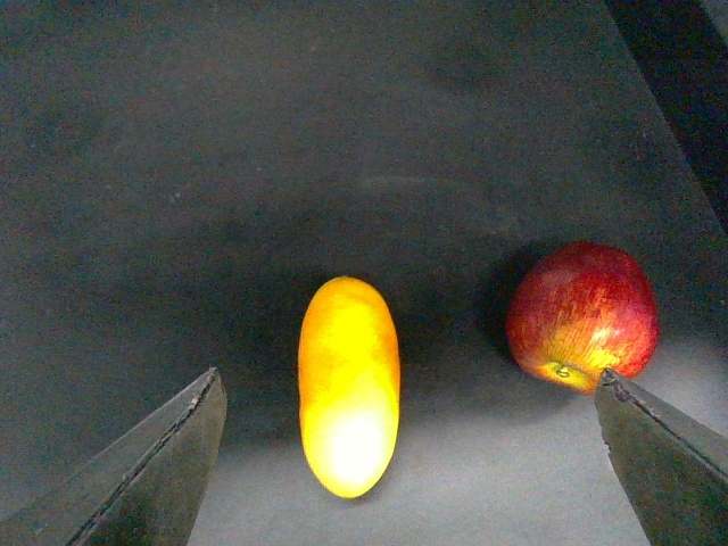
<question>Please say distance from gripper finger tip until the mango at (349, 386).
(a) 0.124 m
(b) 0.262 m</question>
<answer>a</answer>
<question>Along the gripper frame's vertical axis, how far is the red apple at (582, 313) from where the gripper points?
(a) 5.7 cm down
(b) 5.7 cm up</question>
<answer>a</answer>
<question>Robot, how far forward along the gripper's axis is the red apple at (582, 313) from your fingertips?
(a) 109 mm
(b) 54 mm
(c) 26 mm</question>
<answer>a</answer>
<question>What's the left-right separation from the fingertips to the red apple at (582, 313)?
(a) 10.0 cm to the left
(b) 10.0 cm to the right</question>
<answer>b</answer>
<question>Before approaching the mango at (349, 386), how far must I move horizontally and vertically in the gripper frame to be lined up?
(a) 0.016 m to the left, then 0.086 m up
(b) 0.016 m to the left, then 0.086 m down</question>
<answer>b</answer>
